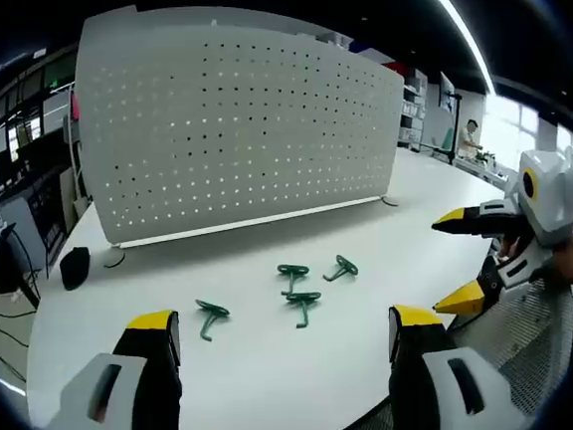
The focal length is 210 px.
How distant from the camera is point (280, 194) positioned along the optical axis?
0.419 meters

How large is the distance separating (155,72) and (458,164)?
3.341m

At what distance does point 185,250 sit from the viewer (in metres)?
0.332

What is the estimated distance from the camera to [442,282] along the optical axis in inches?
11.00

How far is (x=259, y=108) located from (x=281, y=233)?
22.9cm

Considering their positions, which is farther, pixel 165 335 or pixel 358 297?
pixel 358 297

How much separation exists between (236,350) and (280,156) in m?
0.322

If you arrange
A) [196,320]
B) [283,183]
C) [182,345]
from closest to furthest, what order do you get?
[182,345]
[196,320]
[283,183]

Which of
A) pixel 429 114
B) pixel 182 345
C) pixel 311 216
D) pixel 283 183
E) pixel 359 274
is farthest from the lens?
pixel 429 114

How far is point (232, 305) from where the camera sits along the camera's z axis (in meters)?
0.246

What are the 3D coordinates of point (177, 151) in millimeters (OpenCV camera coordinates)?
(-173, -100, 293)

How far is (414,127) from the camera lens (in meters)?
3.506

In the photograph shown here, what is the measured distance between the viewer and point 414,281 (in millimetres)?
289

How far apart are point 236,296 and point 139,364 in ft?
0.709

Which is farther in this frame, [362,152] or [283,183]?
[362,152]

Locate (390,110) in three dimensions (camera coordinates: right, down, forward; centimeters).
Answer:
(27.1, -26.8, 45.0)

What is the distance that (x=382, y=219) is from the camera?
0.468 meters

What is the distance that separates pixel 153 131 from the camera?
0.259 meters

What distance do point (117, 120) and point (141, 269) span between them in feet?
0.786

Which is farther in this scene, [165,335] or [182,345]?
[182,345]

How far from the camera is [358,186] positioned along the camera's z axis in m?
0.516

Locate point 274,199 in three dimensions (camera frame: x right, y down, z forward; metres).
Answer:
(-0.025, -0.031, 0.418)

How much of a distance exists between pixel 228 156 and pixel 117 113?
0.678 feet
